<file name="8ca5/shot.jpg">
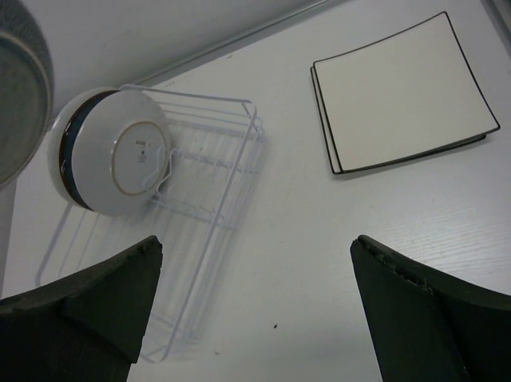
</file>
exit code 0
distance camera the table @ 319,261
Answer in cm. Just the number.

48.0

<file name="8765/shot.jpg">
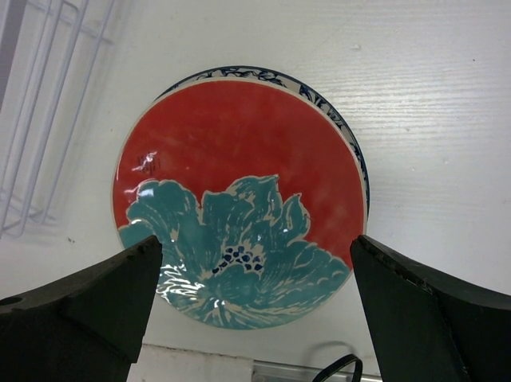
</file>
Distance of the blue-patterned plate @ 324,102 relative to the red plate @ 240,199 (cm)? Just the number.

10.2

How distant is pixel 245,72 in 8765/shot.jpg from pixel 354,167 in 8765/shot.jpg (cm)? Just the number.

11.1

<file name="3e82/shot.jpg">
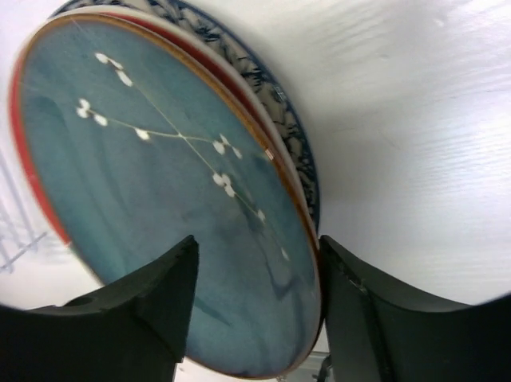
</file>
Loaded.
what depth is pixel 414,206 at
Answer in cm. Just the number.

16.4

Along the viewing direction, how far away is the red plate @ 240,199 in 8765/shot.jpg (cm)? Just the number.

26.3

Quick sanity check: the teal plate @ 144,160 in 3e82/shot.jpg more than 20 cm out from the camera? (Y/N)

N

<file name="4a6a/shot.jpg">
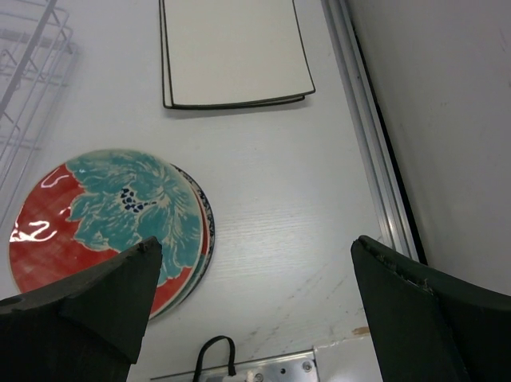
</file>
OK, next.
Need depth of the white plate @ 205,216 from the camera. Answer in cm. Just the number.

39.8

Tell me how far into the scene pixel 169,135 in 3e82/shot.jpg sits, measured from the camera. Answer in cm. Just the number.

14.5

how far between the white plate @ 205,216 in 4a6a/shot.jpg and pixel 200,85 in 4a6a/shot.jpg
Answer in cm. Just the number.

20.1

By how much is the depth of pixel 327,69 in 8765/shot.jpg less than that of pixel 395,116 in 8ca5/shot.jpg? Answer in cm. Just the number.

24.6

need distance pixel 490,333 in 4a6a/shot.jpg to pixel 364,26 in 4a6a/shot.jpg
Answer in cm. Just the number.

60.6

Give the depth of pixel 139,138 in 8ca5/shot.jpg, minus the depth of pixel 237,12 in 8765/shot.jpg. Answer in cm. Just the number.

24.2

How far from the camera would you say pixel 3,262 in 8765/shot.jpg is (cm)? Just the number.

35.3

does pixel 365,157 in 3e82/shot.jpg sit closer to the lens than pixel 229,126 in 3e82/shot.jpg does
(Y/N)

N

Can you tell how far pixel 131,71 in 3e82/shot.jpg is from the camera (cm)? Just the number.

13.4

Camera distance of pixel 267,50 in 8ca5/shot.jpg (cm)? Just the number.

63.1

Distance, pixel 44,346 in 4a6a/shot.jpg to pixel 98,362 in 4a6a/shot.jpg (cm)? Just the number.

2.7

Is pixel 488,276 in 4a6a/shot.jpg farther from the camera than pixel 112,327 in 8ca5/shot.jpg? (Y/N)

Y

